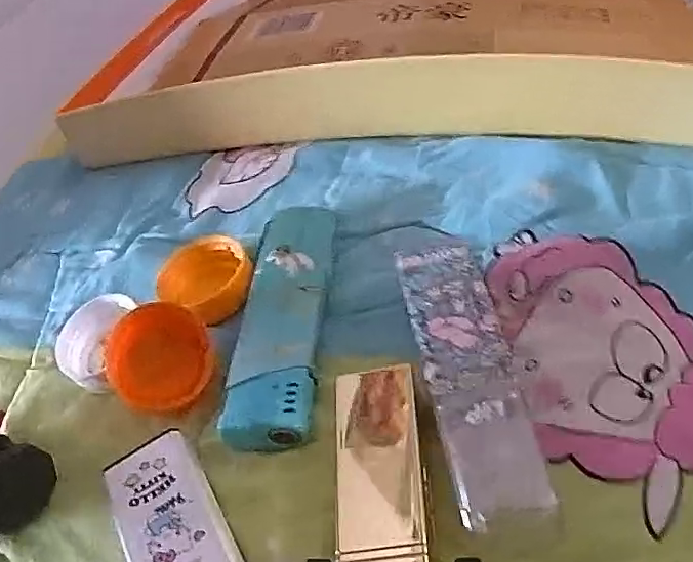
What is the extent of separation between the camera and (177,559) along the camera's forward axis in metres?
0.127

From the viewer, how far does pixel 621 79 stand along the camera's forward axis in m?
0.193

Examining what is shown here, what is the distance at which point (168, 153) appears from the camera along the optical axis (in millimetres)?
272

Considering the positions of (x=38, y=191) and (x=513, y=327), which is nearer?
(x=513, y=327)

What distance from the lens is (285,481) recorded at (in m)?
0.145

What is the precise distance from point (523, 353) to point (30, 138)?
31.7cm

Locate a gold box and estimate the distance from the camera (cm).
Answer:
(378,479), 12.4 cm

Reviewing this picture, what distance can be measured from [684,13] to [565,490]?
0.277 meters

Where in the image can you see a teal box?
(281,336)

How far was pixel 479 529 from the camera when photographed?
11.3cm

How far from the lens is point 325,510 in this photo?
138 mm

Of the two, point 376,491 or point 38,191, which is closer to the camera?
point 376,491

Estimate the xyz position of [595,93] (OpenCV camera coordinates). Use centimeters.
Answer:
(8.3, -6.8, 20.0)

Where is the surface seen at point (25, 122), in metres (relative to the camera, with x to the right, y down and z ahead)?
(-0.190, -0.103, 0.335)

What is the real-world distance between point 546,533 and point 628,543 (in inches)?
0.76

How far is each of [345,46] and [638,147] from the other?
0.158m

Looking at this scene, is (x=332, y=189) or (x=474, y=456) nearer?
(x=474, y=456)

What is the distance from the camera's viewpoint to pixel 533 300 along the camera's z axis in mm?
165

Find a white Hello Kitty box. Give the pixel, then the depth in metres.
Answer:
(184,546), 0.129 metres

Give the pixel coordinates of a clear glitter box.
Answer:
(476, 387)

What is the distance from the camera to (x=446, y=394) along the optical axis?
132mm
